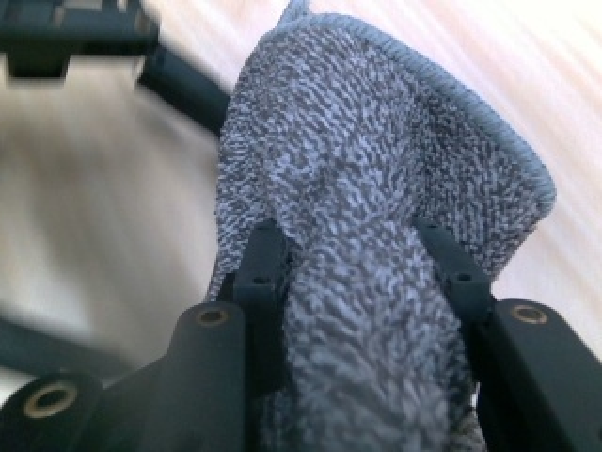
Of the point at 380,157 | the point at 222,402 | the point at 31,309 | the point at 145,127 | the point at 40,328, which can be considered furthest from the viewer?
the point at 145,127

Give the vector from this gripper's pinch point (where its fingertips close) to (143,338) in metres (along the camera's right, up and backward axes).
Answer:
(-0.069, -0.035, -0.040)

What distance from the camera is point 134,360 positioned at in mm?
150

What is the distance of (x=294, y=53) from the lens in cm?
9.7

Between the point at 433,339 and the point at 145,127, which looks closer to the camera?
the point at 433,339

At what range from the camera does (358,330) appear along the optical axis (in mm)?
63

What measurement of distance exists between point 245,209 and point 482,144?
0.057m

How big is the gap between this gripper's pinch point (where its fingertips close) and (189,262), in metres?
0.073

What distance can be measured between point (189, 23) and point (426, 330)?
18.5cm

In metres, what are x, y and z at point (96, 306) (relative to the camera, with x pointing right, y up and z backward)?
(-0.078, -0.031, -0.157)

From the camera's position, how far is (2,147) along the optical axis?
178 mm

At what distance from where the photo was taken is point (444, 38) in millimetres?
184

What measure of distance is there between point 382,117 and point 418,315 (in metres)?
0.046

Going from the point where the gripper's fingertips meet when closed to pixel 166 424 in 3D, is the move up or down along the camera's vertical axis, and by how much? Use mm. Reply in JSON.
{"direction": "down", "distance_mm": 16}

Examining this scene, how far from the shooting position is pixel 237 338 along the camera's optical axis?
0.062m

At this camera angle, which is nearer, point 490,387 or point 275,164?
point 490,387

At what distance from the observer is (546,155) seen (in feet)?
0.544

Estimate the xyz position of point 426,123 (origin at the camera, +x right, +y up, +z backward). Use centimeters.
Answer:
(2.9, 2.4, -9.5)

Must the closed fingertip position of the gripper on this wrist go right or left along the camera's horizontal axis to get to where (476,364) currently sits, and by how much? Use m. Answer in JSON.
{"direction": "right", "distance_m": 0.019}

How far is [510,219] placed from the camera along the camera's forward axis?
0.092 m

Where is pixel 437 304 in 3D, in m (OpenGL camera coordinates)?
(0.023, -0.013, -0.068)

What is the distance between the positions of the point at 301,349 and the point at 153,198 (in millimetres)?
125

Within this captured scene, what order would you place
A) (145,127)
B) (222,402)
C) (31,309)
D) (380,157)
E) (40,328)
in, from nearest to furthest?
1. (222,402)
2. (380,157)
3. (40,328)
4. (31,309)
5. (145,127)

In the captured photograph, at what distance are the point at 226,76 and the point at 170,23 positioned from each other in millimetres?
41

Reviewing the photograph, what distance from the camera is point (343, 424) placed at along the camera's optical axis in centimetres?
5.5

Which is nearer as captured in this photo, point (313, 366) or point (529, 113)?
point (313, 366)

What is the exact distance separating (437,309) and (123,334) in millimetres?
126
